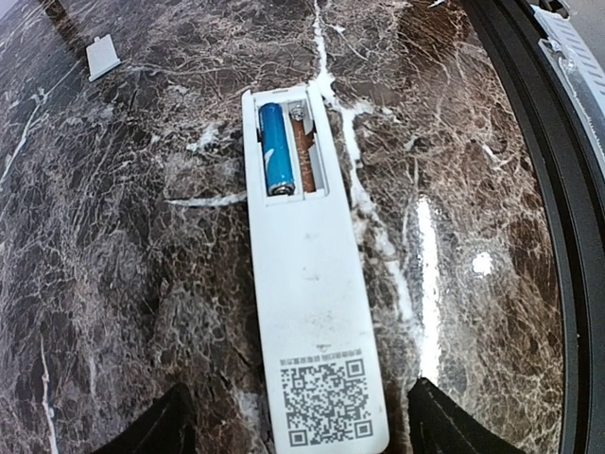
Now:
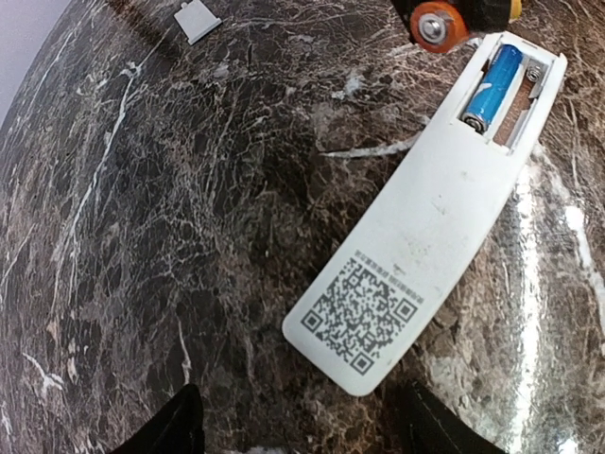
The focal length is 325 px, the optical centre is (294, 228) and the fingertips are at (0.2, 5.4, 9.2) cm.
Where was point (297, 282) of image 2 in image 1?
[131, 313]
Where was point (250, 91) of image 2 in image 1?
[123, 135]
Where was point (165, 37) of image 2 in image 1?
[74, 69]
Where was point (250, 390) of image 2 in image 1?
[93, 405]
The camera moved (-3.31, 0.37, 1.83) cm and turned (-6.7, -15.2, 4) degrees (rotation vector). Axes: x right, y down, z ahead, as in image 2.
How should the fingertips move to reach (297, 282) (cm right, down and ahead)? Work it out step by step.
Match in image 1: (131, 313)
Lens distortion: too large to triangulate
Depth ≈ 12.2 cm
Right of the camera = (x − centre x) × depth / focal length = (297 − 294) × 12.2 / 325 = 0.1 cm
Down from the camera = (y − centre y) × depth / focal length = (282 − 228) × 12.2 / 325 = 2.0 cm
Offset = (right, down, depth) − fingertips = (0.1, 2.0, 12.2) − (0.2, 5.4, 9.2) = (-0.1, -3.4, 3.0) cm
Between the fingers? no
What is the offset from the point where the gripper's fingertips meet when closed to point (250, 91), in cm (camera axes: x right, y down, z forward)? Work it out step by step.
Match in image 1: (123, 135)
Lens distortion: too large to triangulate
Depth ≈ 15.7 cm
Right of the camera ≈ -2.3 cm
Down from the camera ≈ -7.1 cm
Offset = (right, down, depth) − fingertips = (-2.3, -7.1, 15.7) − (0.2, 5.4, 9.2) = (-2.5, -12.5, 6.5) cm
Between the fingers? no
